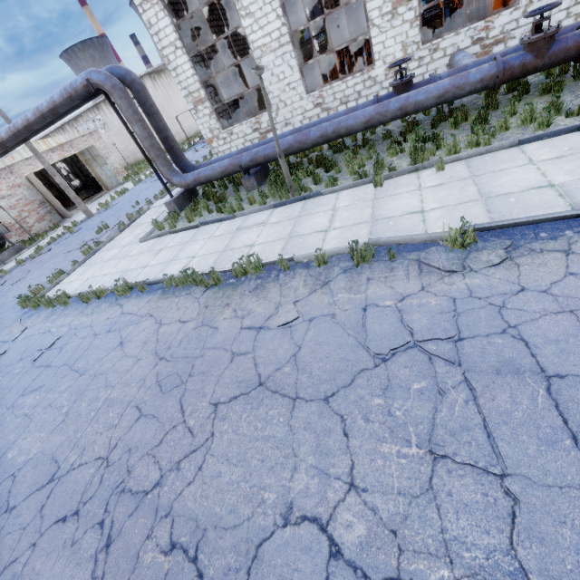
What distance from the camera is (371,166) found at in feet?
28.0

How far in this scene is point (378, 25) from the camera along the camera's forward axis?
407 inches

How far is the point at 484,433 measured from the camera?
263 centimetres

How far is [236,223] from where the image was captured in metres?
9.08

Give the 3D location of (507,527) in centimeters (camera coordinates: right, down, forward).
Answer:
(162, 178, 217)

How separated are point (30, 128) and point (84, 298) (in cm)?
879

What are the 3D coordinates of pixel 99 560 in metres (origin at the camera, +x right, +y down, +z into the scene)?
(-2.02, 2.86, 3.07)

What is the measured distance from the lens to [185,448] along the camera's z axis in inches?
146

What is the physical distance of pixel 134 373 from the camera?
5.26 meters

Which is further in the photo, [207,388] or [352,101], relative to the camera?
[352,101]

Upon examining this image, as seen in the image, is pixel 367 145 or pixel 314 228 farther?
pixel 367 145

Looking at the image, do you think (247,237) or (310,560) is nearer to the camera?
(310,560)

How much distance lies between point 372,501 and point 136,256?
10431 millimetres

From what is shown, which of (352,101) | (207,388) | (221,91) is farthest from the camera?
(221,91)

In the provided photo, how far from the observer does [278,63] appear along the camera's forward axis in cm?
1185

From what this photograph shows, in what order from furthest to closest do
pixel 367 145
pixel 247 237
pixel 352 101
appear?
1. pixel 352 101
2. pixel 367 145
3. pixel 247 237

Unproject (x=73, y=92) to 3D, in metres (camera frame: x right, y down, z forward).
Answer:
(-7.64, -6.97, 10.25)

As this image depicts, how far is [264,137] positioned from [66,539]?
14.8m

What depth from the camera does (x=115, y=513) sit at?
340 centimetres

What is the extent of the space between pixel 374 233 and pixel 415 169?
2669 millimetres

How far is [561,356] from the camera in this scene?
2.90 metres

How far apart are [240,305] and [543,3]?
1328cm

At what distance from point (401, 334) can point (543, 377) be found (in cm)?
141
